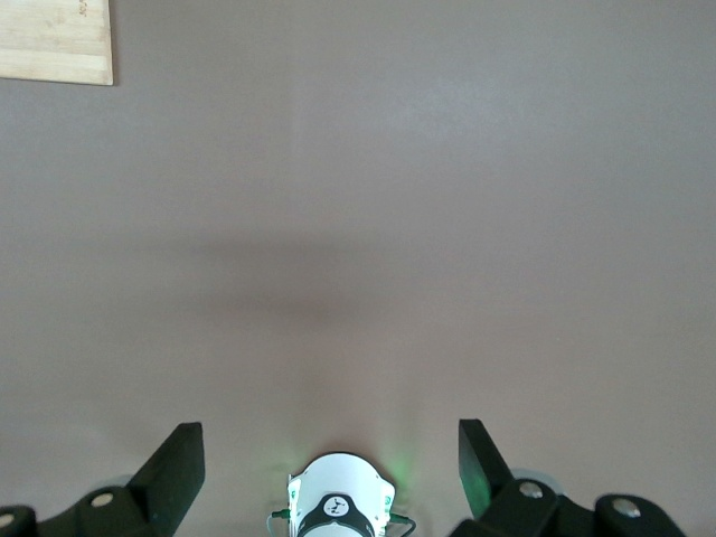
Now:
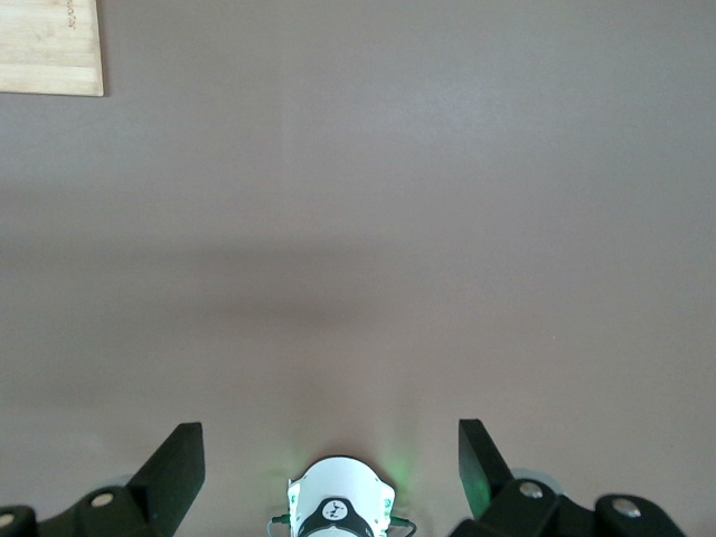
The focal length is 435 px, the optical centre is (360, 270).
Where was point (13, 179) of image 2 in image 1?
[19, 167]
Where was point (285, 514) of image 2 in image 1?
[285, 509]
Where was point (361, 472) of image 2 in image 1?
[362, 469]
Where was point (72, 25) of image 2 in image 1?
[83, 12]
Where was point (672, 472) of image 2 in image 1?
[671, 475]
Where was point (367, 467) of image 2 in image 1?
[368, 463]
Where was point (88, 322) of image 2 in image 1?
[92, 313]
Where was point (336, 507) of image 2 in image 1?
[337, 503]
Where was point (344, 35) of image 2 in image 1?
[357, 30]
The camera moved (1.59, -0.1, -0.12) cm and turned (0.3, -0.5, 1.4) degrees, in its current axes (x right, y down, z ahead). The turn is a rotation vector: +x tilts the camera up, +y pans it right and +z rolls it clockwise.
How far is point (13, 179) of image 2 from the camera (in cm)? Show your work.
Match in image 1: (19, 167)
Lens distortion: small
Without the rotation = (19, 167) rotated by (-0.3, 0.5, -1.4) degrees = (23, 178)
Shift in x = 23 - 13 = 10 px
Pixels from centre = 23 - 360 = -337 px
Depth = (focal length · move right - pixels from centre · move ahead) / shift = (435 · 1.59 - (-337) · (-0.12)) / 10 = (691.65 - 40.44) / 10 = 651.21 / 10 = 65.1 cm
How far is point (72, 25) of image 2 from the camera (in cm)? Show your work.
Match in image 1: (83, 12)
Lens distortion: small
Without the rotation = (83, 12) rotated by (-0.3, 0.5, -1.4) degrees = (83, 23)
Shift in x = 83 - 72 = 11 px
Pixels from centre = 83 - 360 = -277 px
Depth = (focal length · move right - pixels from centre · move ahead) / shift = (435 · 1.59 - (-277) · (-0.12)) / 11 = (691.65 - 33.24) / 11 = 658.41 / 11 = 59.9 cm
